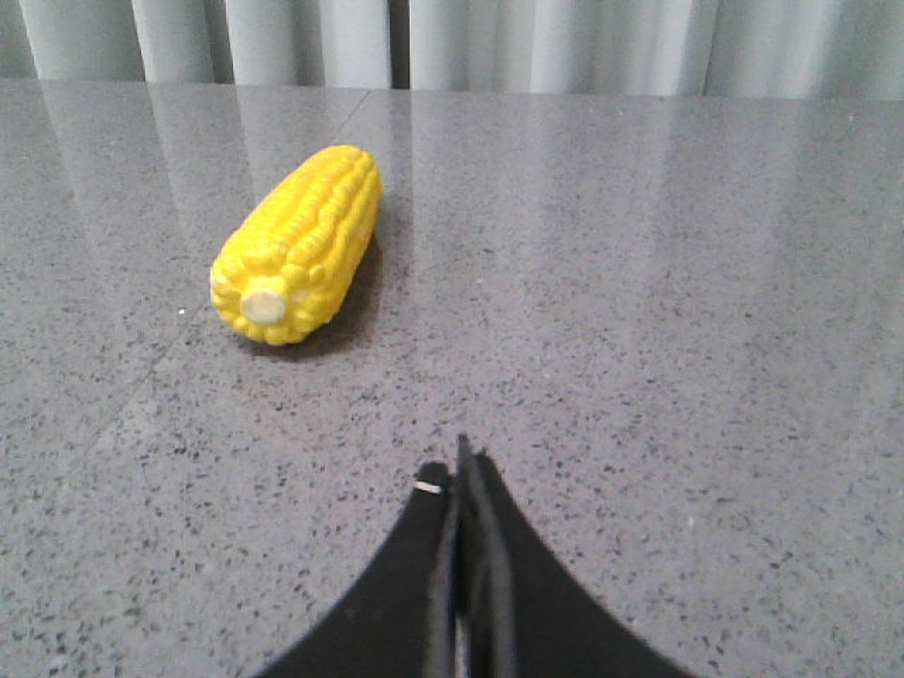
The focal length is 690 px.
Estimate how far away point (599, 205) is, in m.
0.412
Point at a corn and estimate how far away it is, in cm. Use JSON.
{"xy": [280, 274], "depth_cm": 25.2}
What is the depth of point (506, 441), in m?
0.228
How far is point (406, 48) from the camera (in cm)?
67.8
